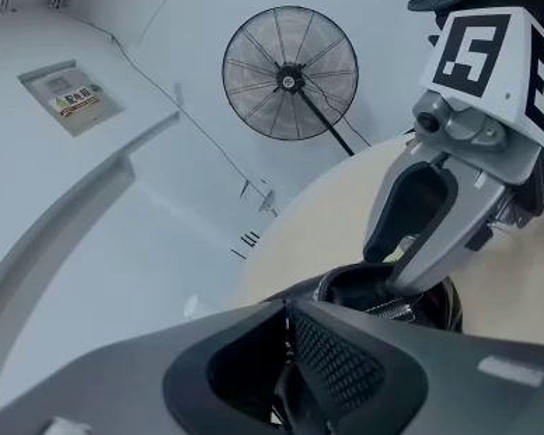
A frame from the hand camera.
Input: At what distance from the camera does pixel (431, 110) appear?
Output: 10.7 centimeters.
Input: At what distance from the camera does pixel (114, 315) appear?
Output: 73.0 centimeters.
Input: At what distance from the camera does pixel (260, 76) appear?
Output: 101.5 centimeters.
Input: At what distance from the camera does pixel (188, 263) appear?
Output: 111.0 centimeters.
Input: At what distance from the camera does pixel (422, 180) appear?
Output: 14.5 centimeters.
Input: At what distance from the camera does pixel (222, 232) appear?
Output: 135.5 centimeters.
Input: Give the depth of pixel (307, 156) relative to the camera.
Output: 155.3 centimeters.
